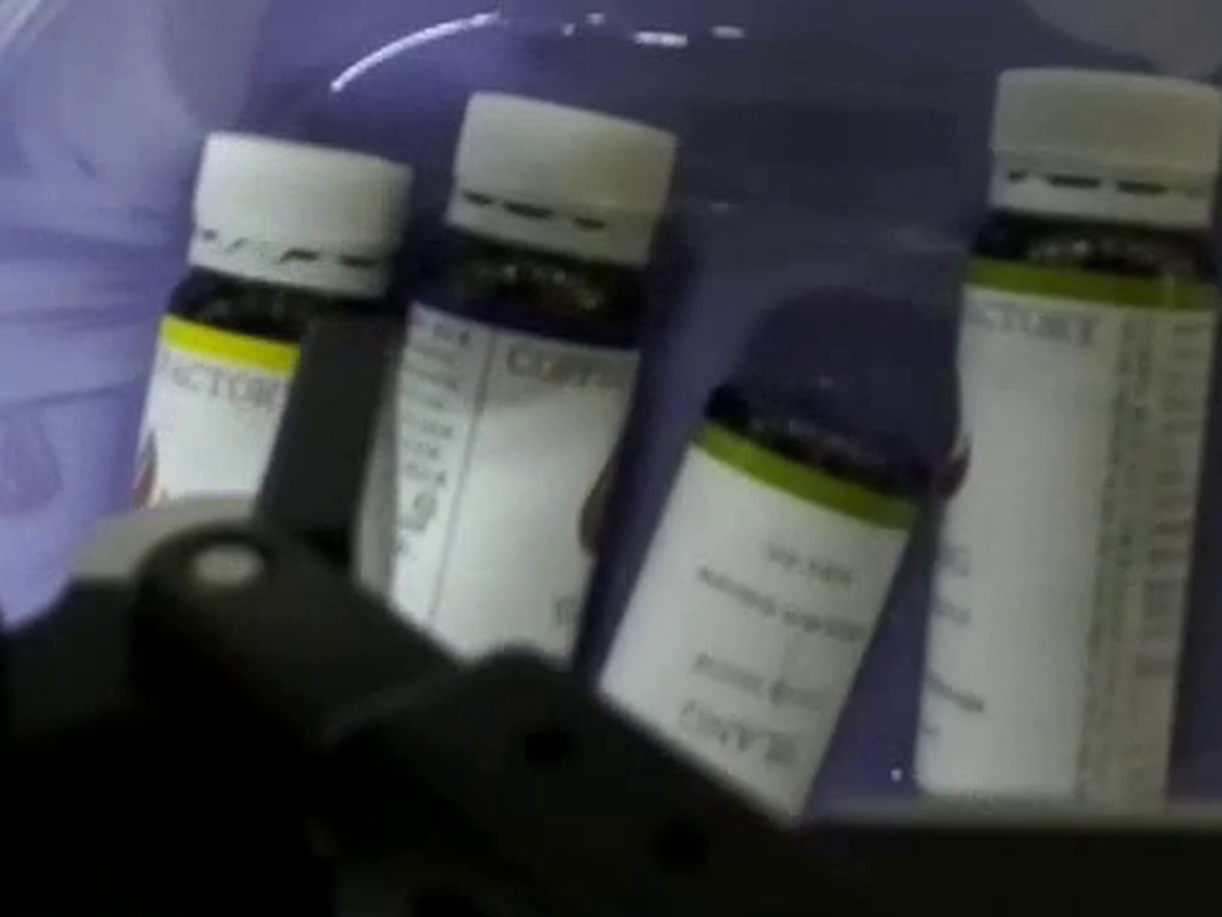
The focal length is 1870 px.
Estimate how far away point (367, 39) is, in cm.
20.7
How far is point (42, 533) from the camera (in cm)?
21.1
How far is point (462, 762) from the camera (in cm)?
9.0
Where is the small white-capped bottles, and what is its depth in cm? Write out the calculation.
Pixel: (1078, 490)
Opposite edges: (961, 427), (1204, 453)
Apparent size = sqrt((1204 - 961)^2 + (453 - 427)^2) = 244 px
True size ≈ 2.4 cm
Depth = focal length * true size / apparent size = 1870 * 2.4 / 244 = 18.4 cm
